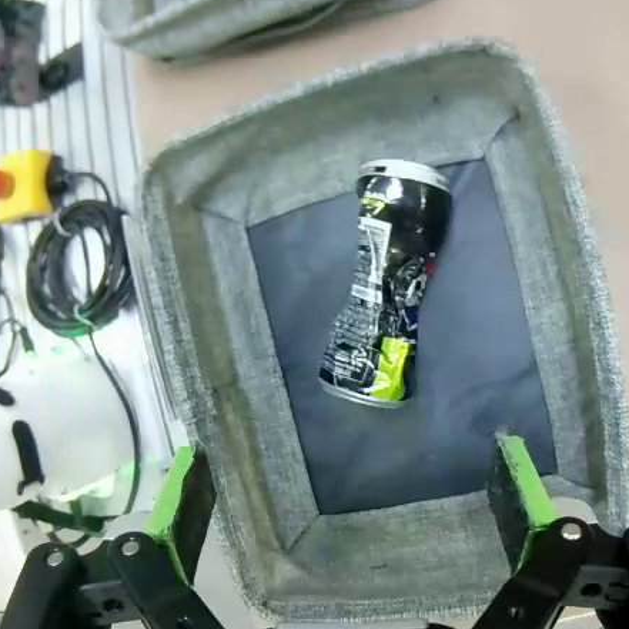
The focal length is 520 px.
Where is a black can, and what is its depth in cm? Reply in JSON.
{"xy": [407, 201], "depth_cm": 25.6}
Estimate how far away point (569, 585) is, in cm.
7.8
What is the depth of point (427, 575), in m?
0.284
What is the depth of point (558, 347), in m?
0.285
